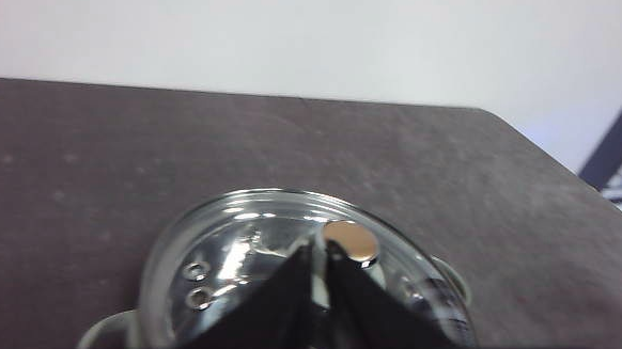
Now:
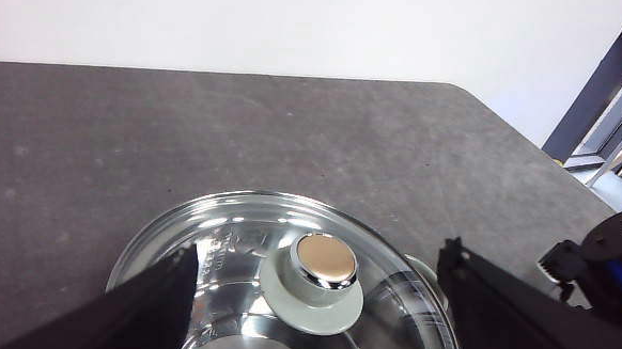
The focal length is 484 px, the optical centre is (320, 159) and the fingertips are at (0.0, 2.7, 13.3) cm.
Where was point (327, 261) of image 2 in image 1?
[350, 243]
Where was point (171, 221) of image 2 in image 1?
[205, 213]
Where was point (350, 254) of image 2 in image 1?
[372, 239]
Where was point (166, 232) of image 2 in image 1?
[200, 223]
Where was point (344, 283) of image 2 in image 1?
[366, 263]
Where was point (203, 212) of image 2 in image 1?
[234, 207]
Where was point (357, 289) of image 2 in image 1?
[379, 274]
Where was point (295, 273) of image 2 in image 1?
[320, 256]
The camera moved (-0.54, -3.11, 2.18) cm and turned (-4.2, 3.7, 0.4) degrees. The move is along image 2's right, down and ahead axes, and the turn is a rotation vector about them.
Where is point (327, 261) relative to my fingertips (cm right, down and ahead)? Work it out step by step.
Match in image 1: (350, 243)
Lens distortion: small
Without the rotation = (350, 243) rotated by (4.2, -3.7, -0.4) degrees = (319, 207)
Disparity in y = 207 - 261 = -54 px
Pixels from centre = 207 - 159 = 48 px
Depth = (focal length * move down - pixels from centre * move ahead) / disparity = (484 * (-3.11) - 48 * 2.18) / (-54) = (-1505.24 - 104.64) / (-54) = -1609.88 / (-54) = 29.8 cm
Right of the camera = (x - centre x) * depth / focal length = (327 - 320) * 29.8 / 484 = 0.4 cm
Down from the camera = (y - centre y) * depth / focal length = (261 - 159) * 29.8 / 484 = 6.3 cm
Offset = (right, down, depth) - fingertips = (0.4, 6.3, 29.8) - (0.0, 2.7, 13.3) = (0.4, 3.6, 16.5) cm
Between the fingers? no
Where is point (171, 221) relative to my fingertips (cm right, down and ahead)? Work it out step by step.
Match in image 1: (205, 213)
Lens distortion: small
Without the rotation = (205, 213) rotated by (4.2, -3.7, -0.4) degrees = (172, 179)
Disparity in y = 179 - 221 = -42 px
Pixels from centre = 179 - 159 = 20 px
Depth = (focal length * move down - pixels from centre * move ahead) / disparity = (484 * (-3.11) - 20 * 2.18) / (-42) = (-1505.24 - 43.6) / (-42) = -1548.84 / (-42) = 36.9 cm
Right of the camera = (x - centre x) * depth / focal length = (171 - 320) * 36.9 / 484 = -11.4 cm
Down from the camera = (y - centre y) * depth / focal length = (221 - 159) * 36.9 / 484 = 4.7 cm
Offset = (right, down, depth) - fingertips = (-11.4, 4.7, 36.9) - (0.0, 2.7, 13.3) = (-11.4, 2.0, 23.6) cm
Between the fingers? no
